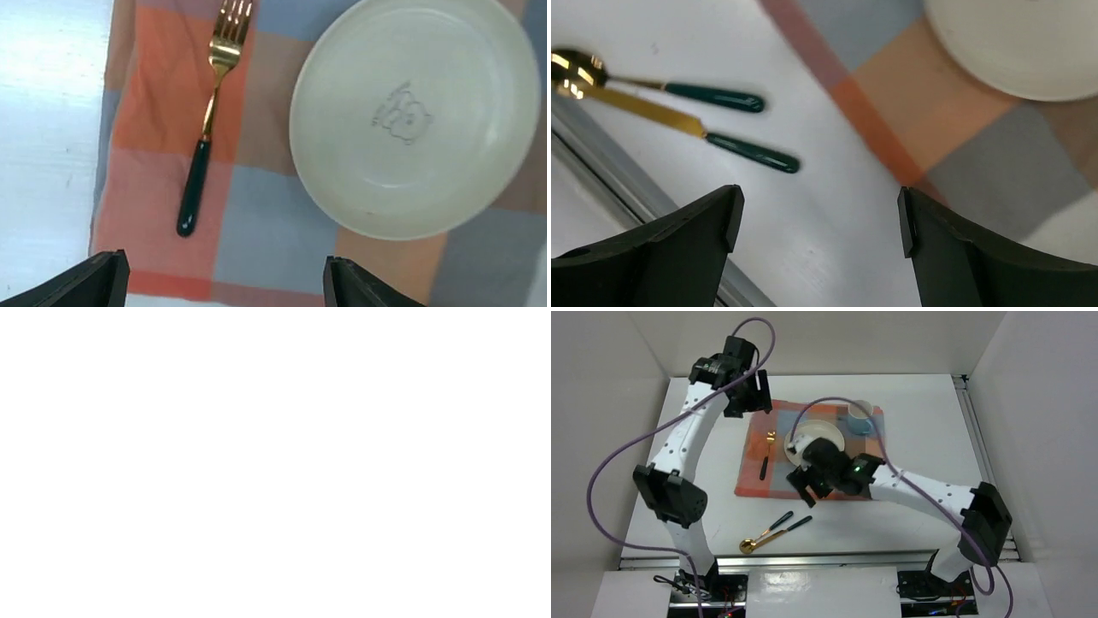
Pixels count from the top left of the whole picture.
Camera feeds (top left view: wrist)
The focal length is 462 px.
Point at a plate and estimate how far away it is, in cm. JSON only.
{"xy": [414, 110], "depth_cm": 37.2}
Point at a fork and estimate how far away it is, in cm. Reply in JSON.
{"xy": [207, 116], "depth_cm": 35.6}
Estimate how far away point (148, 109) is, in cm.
34.5
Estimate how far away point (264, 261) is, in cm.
40.3
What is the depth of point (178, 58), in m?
0.34
